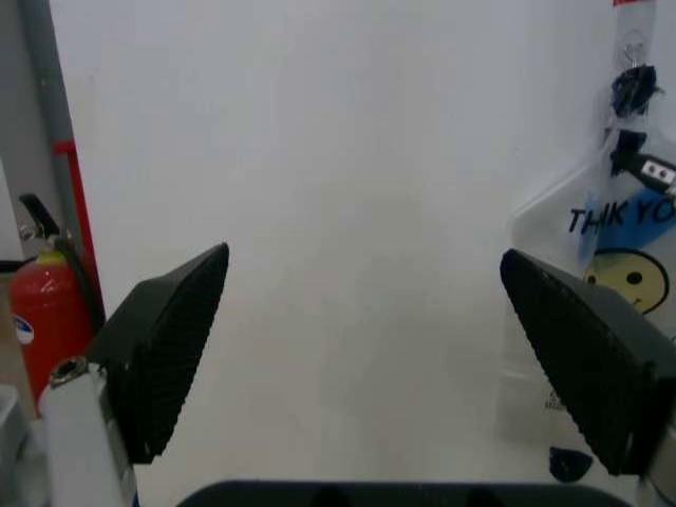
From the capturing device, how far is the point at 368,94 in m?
0.47

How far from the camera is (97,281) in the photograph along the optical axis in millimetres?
598

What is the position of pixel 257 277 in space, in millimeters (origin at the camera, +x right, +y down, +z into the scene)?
(-125, 28, 547)

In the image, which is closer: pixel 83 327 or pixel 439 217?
pixel 439 217

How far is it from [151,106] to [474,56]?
466 mm

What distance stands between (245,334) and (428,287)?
0.30 meters

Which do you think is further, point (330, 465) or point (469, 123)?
point (330, 465)

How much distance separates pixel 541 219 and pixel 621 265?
0.12 metres

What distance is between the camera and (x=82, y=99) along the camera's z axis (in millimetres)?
526

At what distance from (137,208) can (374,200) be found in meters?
0.38

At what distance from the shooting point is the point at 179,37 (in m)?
0.49

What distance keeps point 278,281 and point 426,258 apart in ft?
0.75

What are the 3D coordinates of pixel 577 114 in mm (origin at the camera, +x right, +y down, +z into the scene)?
(316, -137, 448)

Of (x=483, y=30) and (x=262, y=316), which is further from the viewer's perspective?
(x=262, y=316)

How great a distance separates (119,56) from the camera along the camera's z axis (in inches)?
19.94

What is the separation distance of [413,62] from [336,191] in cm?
16.7

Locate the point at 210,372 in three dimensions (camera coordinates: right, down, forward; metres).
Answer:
(-0.216, 0.153, 0.590)

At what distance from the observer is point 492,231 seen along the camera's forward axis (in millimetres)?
489

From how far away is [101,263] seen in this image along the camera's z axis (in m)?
0.58

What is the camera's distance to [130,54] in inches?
19.84

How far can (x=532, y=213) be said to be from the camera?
1.557 feet
